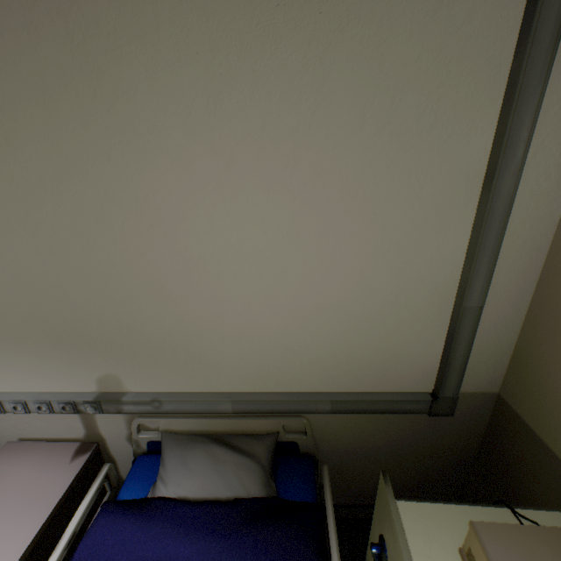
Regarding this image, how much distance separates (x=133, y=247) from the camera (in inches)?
46.0

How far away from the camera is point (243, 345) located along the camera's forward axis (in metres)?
1.34

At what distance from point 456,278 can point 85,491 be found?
82.0 inches

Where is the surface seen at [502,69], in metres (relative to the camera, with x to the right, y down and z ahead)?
(0.73, -0.69, 0.92)

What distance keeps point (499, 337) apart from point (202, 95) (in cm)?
160

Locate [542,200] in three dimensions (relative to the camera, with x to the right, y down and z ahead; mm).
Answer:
(999, -306, 1071)

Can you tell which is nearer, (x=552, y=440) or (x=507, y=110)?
(x=507, y=110)

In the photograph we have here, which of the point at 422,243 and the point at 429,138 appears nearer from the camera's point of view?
the point at 429,138

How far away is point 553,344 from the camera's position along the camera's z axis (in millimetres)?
1124

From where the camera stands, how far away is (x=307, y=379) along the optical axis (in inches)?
55.5

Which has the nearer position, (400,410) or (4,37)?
(4,37)

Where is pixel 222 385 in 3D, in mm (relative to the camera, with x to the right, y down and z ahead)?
(-298, 535, 1434)

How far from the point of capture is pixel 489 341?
4.30 ft

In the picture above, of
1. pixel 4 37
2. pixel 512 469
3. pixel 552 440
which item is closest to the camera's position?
pixel 4 37

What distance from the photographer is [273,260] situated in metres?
1.18

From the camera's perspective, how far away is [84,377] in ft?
4.69

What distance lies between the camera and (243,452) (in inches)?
52.8

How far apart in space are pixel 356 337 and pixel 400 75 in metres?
1.02

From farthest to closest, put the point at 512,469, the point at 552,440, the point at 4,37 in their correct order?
the point at 512,469 > the point at 552,440 > the point at 4,37

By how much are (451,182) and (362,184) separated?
1.10 feet

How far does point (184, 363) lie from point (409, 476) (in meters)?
1.48

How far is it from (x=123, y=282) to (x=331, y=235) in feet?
3.02

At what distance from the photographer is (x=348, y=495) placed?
5.72 feet
